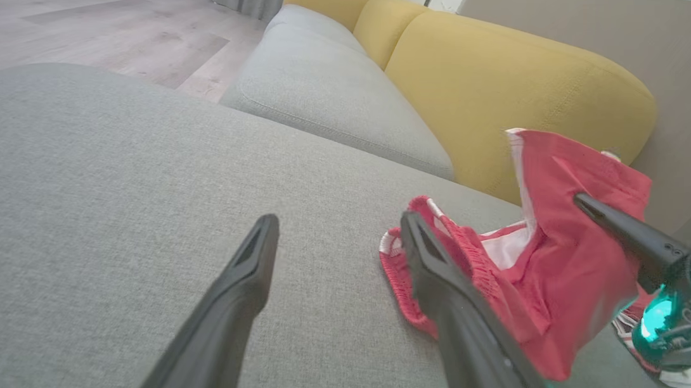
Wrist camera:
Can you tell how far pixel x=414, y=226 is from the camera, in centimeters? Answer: 9.6 centimeters.
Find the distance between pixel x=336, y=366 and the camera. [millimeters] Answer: 192 millimeters.
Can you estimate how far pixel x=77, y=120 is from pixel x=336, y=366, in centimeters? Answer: 31.6 centimeters.
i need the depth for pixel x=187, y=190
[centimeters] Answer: 25.5 centimeters.
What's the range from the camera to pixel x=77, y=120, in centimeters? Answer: 27.7 centimeters.
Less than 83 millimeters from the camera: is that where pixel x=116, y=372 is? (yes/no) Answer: No.
